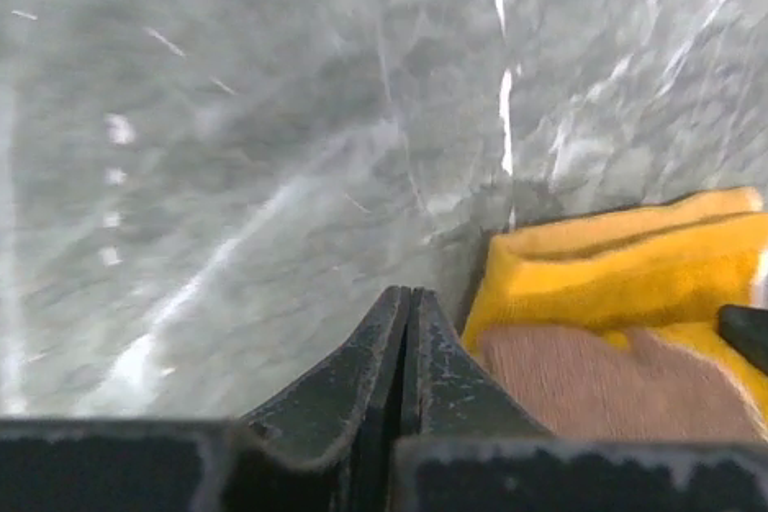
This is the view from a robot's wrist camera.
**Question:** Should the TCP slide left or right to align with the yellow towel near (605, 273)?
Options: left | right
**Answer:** right

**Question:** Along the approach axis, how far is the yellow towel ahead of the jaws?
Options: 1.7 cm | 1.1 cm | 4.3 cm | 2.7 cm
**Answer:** 4.3 cm

